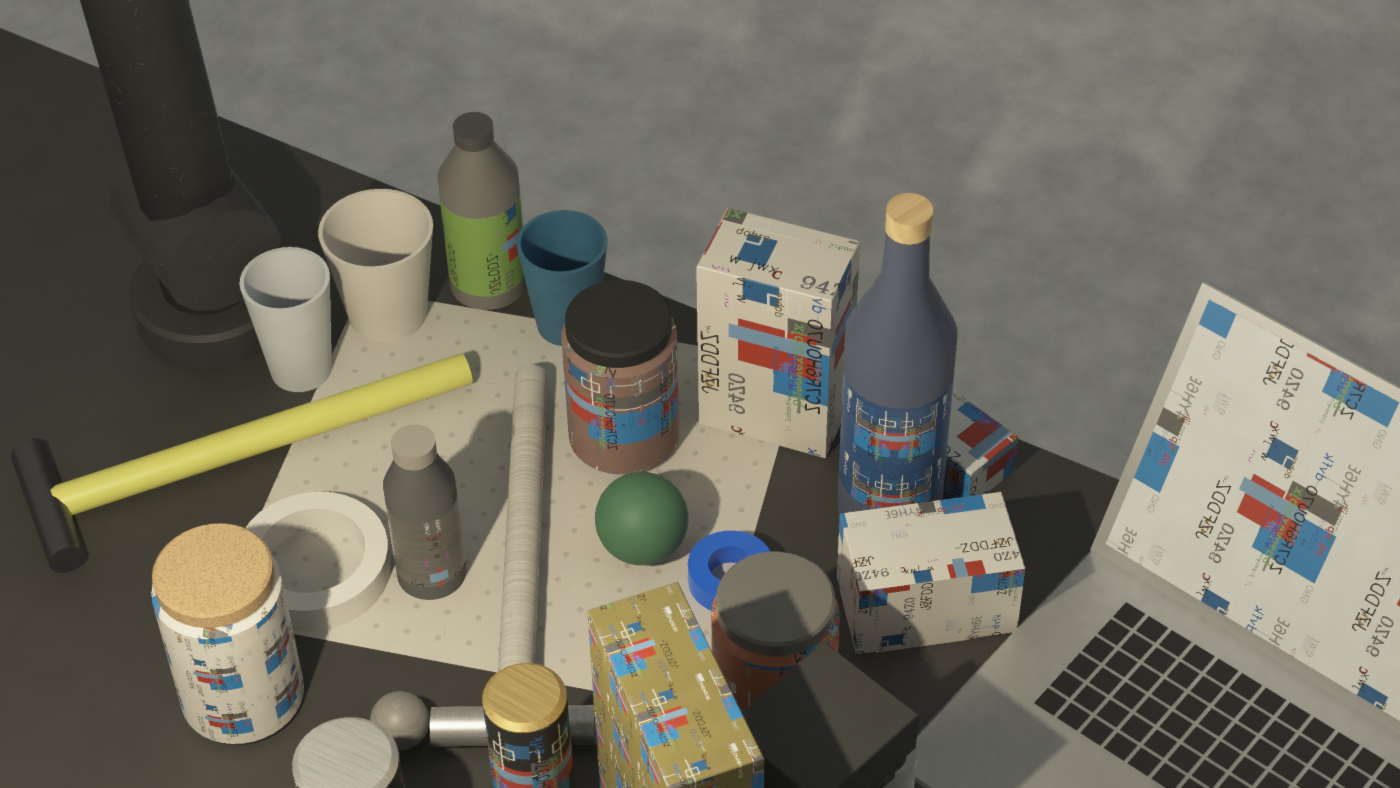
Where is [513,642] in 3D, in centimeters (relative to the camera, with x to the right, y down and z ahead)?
(-12.8, 17.1, 179.6)

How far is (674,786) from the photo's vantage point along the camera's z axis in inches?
59.14

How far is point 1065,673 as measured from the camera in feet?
5.871

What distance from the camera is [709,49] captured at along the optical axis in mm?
3592

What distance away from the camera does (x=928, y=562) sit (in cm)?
177.7

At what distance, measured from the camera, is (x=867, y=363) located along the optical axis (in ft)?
5.736

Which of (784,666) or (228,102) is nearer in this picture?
(784,666)

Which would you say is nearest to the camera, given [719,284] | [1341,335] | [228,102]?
[719,284]

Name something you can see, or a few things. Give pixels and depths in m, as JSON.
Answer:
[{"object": "ball", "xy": [641, 518], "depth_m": 1.824}, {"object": "hammer", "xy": [208, 453], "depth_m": 1.917}]

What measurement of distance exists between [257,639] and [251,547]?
0.060 meters

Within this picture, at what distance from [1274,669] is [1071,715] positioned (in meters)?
0.148

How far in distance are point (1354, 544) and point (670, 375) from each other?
19.26 inches

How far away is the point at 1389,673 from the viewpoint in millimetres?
1748

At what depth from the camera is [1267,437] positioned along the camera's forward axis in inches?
69.43

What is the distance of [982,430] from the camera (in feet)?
6.235

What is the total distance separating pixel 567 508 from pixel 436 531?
138 millimetres

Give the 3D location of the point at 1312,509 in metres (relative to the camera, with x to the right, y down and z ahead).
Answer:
(0.412, 0.078, 1.755)

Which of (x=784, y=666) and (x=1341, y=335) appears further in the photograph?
(x=1341, y=335)
